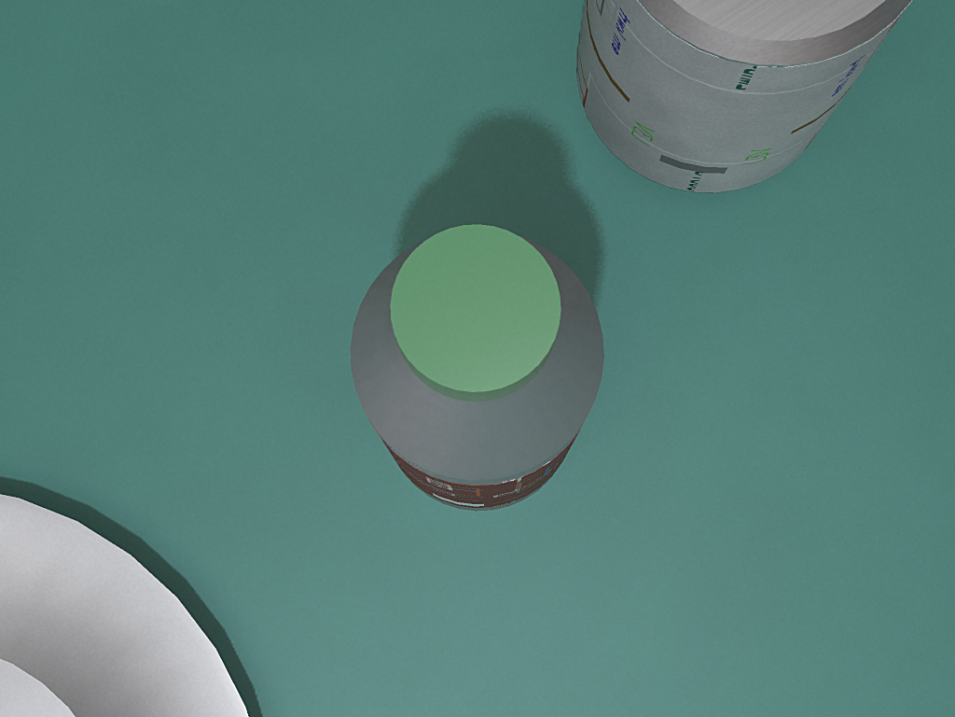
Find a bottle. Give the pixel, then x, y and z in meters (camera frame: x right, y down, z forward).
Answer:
(477, 364), at (0.000, 0.001, 0.260)

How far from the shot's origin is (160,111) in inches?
16.97

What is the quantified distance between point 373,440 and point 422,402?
0.433ft

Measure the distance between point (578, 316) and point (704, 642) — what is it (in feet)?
0.474

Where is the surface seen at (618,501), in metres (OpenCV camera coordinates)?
(0.039, 0.040, 0.412)

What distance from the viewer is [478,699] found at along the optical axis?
40.4 cm

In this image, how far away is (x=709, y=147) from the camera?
1.249 ft

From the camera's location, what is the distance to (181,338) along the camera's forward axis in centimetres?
42.0

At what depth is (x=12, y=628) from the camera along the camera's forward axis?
40.0 centimetres

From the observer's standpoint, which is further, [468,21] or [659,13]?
[468,21]

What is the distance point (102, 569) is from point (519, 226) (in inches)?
5.85

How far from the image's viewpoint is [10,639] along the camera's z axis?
1.315 feet

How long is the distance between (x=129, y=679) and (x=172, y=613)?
0.069 feet

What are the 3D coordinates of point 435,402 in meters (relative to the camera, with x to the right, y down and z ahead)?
(-0.008, 0.008, 0.283)

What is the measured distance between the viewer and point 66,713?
0.400 metres

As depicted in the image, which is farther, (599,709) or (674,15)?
(599,709)

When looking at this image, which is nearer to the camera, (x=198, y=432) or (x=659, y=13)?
(x=659, y=13)

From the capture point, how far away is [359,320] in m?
0.307
